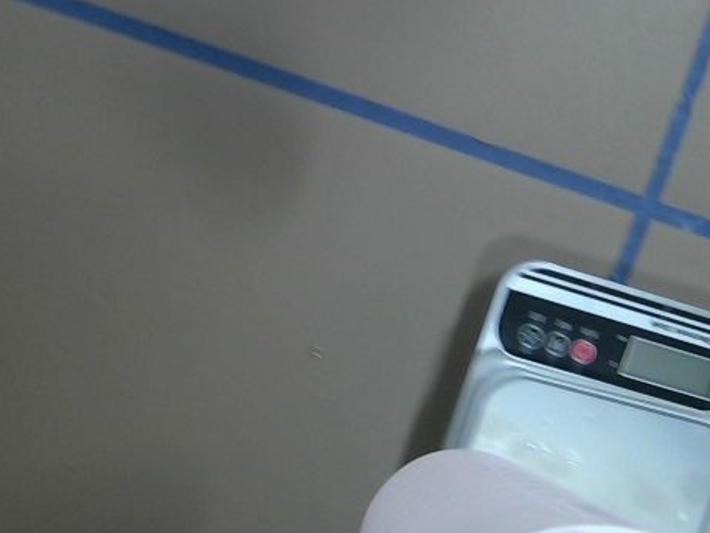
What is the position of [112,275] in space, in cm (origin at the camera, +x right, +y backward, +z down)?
(-12.5, -36.9, 0.5)

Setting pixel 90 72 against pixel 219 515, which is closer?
pixel 90 72

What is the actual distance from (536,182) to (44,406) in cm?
28.6

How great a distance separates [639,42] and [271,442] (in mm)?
288

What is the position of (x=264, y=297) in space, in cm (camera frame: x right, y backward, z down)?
(-4.8, -38.0, 1.6)

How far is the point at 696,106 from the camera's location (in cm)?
39.5

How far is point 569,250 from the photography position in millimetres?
397

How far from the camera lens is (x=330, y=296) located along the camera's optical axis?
1.260ft

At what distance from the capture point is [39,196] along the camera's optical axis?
360mm

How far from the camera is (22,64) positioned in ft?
1.156

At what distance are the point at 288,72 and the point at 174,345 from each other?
15.4 cm

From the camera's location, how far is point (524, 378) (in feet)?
1.208

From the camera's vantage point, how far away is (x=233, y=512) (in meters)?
0.391

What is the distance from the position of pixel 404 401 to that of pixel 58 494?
19.3 centimetres

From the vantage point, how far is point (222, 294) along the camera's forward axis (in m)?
0.377

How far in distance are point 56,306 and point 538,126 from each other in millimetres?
269

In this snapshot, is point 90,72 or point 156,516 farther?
point 156,516

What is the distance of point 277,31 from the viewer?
365 millimetres

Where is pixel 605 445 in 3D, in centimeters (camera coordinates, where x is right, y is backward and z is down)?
(12.8, -37.5, 9.2)

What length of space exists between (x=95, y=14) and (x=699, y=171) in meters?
0.326
